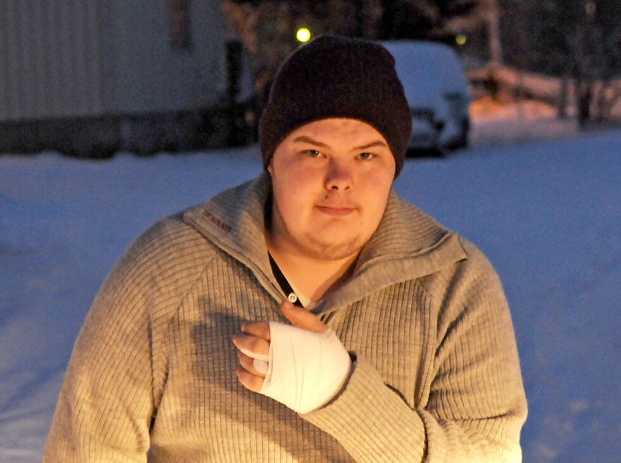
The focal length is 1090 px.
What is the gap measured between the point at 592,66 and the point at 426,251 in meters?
20.9

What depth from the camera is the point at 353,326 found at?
2561mm

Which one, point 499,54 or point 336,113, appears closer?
point 336,113

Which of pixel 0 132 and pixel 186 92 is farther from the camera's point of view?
pixel 186 92

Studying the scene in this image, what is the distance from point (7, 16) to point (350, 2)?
1216cm

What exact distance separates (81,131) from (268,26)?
11.9 meters

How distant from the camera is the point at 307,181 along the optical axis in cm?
252

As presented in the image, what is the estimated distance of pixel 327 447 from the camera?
2506 mm

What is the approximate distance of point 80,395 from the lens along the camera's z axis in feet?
8.24

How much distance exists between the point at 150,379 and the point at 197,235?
0.36m

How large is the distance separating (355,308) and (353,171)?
12.8 inches

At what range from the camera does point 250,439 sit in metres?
2.51

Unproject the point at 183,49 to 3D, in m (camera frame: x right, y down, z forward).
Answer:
(-1.92, -2.75, 16.38)

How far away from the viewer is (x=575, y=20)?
25922mm

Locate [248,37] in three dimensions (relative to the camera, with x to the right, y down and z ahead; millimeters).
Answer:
(-1752, -5489, 30797)

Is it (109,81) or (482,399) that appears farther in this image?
(109,81)

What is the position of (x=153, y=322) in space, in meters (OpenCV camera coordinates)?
(-0.36, 0.21, 2.51)

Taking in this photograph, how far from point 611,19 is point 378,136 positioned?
2867 centimetres

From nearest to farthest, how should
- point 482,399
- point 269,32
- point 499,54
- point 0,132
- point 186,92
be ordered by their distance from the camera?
point 482,399
point 0,132
point 186,92
point 269,32
point 499,54

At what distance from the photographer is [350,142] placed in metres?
2.56

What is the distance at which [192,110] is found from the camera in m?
16.6

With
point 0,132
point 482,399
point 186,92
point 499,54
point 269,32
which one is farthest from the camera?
point 499,54

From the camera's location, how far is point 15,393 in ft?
15.8
